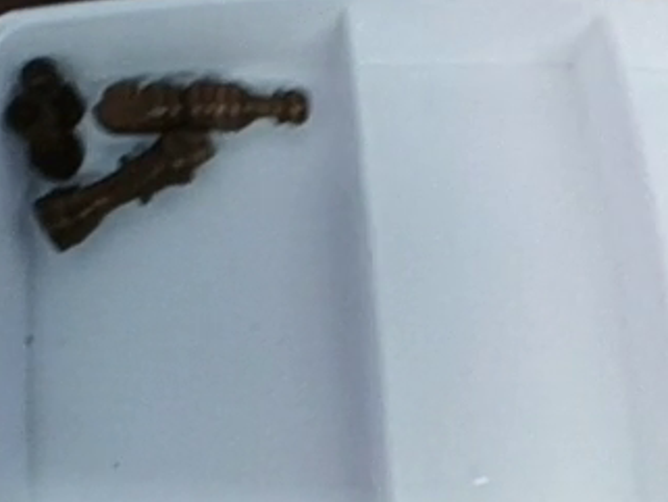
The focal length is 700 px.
Give me the depth of pixel column 467, row 90. Measure in centimetres.
22.1
Looking at this photo, what's the depth of pixel column 485, row 236 (centimetres)?
20.8
How far from the camera would you say pixel column 140, row 450 is (centimetres)?
18.4
For this image, determine the depth of pixel column 263, row 371. Measure in centimetres.
19.3
Quick one: depth of pixel column 132, row 28 (centimetres)?
19.0
